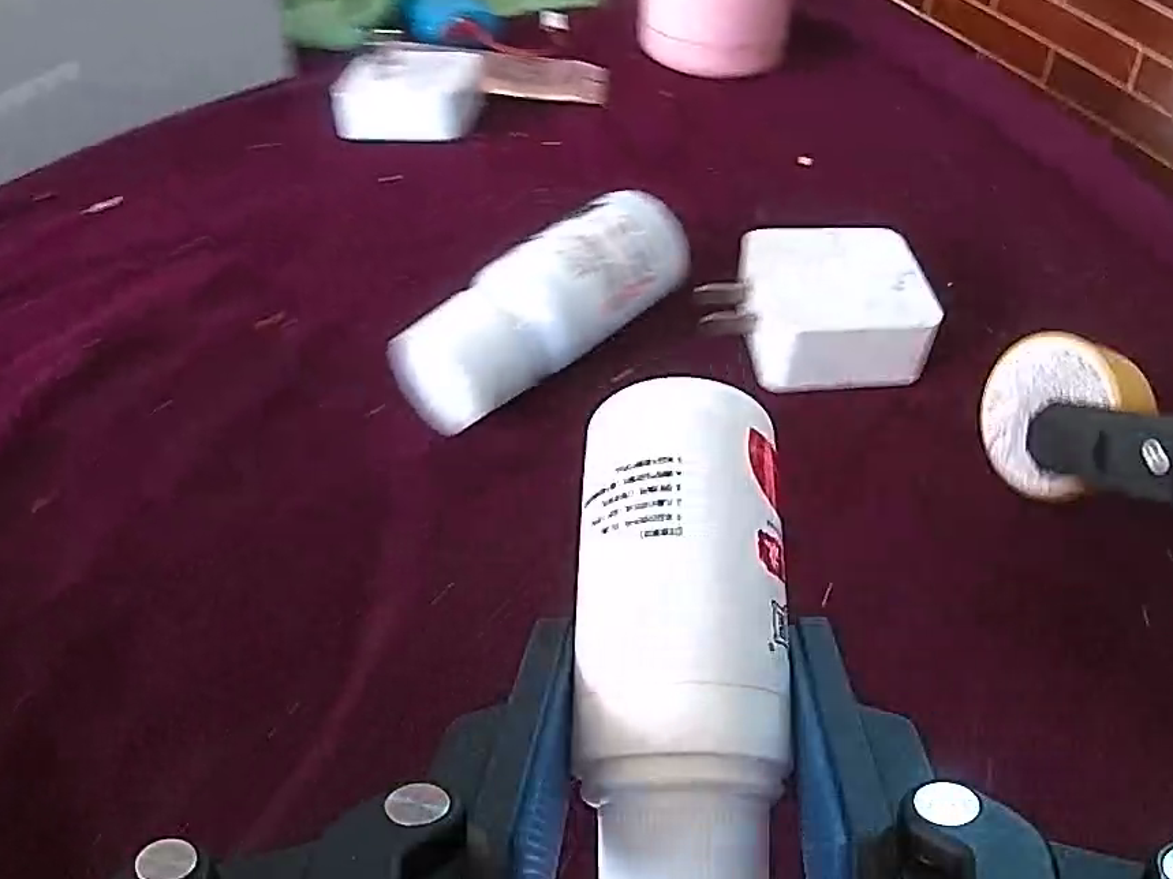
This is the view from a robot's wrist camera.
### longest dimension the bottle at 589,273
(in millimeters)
around 85 mm

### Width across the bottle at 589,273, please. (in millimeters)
around 32 mm

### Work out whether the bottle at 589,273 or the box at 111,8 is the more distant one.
the box

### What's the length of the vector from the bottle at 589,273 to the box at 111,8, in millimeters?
around 247 mm

